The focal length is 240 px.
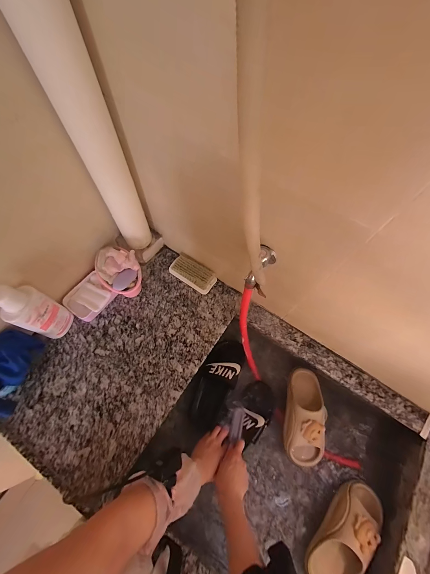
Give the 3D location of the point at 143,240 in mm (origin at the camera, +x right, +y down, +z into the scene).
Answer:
(-200, -130, 657)

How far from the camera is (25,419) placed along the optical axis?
540 mm

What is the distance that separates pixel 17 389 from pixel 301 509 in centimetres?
78.4

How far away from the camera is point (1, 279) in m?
0.491

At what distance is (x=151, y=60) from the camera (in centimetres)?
33.6

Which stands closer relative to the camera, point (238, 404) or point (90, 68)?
point (90, 68)

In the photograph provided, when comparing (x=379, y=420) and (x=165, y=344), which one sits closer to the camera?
(x=165, y=344)

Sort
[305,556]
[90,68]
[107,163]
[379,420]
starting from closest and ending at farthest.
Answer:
[90,68], [107,163], [305,556], [379,420]

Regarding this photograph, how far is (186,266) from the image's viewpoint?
67.8cm

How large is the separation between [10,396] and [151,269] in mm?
452

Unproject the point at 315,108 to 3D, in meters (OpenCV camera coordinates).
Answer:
(0.098, -0.173, 0.228)

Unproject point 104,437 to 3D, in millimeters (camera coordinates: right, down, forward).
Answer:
(-250, 340, 533)

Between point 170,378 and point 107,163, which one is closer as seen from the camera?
point 107,163

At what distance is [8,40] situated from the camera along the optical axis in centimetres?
27.1

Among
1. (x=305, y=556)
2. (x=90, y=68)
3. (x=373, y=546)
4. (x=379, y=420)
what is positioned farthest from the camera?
(x=379, y=420)

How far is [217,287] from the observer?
0.697m

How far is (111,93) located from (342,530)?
3.265ft

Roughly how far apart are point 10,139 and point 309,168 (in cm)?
42.6

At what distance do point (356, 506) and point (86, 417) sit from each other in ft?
2.185

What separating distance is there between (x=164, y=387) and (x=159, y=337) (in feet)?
0.410

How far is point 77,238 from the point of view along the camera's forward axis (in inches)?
23.14

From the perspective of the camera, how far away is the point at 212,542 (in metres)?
0.588

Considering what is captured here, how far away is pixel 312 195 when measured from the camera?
29.6 cm
